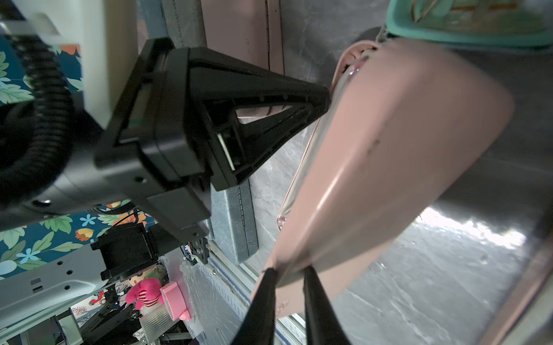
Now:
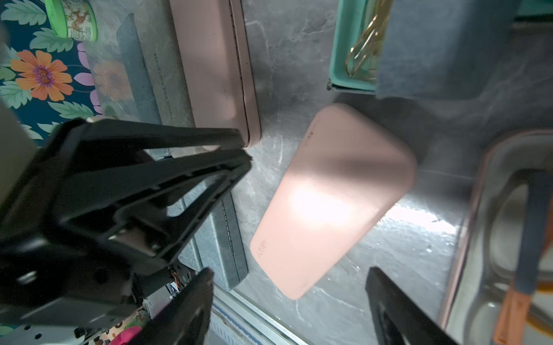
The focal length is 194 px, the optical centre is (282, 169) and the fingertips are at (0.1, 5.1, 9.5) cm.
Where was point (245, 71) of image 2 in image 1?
[273, 20]
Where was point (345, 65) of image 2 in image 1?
[411, 9]
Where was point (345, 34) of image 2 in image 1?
out of view
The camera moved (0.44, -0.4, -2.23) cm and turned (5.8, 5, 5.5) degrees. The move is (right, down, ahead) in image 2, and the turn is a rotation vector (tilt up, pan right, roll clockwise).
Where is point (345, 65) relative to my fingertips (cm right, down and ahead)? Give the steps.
Same point in image 1: (411, 9)
Lens distortion: small
Corrected for the turn = (411, 9) rotated by (-5.8, -5, -5.5) degrees = (367, 37)
Disparity in y = 37 − 65 = -28 px
Pixels from centre = 37 − 169 = -132 px
Depth = (focal length × move down − pixels from centre × move ahead) ÷ disparity = (194 × (-0.4) − (-132) × (-2.23)) ÷ (-28) = (-77.6 − 294.36) ÷ (-28) = -371.96 ÷ (-28) = 13.3 cm
Right of the camera ≈ 4.3 cm
Down from the camera ≈ -6.6 cm
From the fingertips = (right, down, depth) − fingertips = (4.3, -6.6, 13.3) − (0.1, 5.1, 9.5) = (4.2, -11.7, 3.8) cm
Between the fingers? no
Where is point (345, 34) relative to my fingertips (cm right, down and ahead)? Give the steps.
Same point in image 1: out of view, so can't triangulate
Depth ≈ 12.0 cm
Right of the camera ≈ 3.9 cm
Down from the camera ≈ -7.8 cm
From the fingertips = (right, down, depth) − fingertips = (3.9, -7.8, 12.0) − (0.1, 5.1, 9.5) = (3.8, -12.9, 2.5) cm
Between the fingers? no
